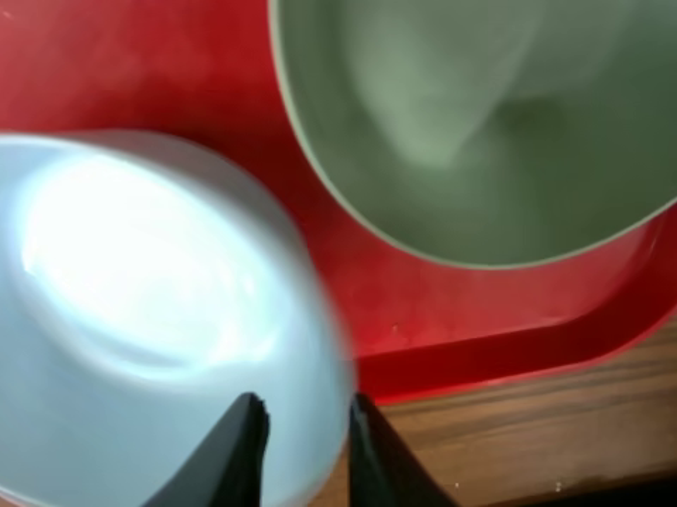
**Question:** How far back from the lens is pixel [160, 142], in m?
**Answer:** 0.121 meters

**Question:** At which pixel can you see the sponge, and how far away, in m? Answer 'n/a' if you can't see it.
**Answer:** n/a

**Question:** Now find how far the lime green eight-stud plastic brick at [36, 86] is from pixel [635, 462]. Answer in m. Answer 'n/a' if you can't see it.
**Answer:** n/a

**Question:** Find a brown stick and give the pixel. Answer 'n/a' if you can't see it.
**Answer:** n/a

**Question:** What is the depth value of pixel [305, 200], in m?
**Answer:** 0.153 meters

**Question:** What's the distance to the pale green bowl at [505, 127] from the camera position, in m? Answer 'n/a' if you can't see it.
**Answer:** 0.148 meters

